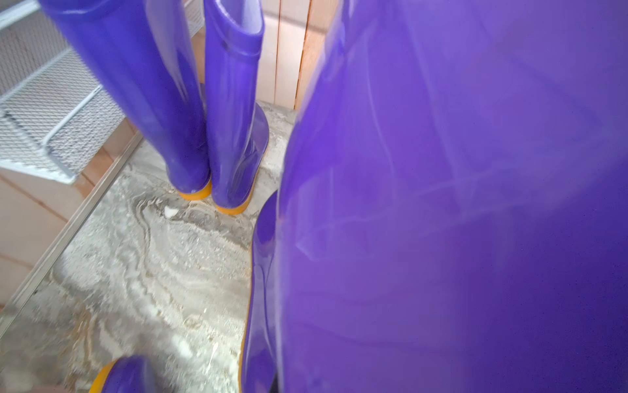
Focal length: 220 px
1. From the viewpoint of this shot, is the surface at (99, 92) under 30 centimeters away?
Yes.
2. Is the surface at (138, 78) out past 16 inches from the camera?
No.
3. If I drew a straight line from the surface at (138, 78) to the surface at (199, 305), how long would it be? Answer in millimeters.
Approx. 248 millimeters.
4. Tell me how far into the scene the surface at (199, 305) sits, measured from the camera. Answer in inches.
Approx. 11.4 inches.
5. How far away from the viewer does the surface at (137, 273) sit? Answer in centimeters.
Approx. 29.3 centimeters.
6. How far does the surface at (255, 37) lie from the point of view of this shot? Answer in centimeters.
Approx. 14.0 centimeters.
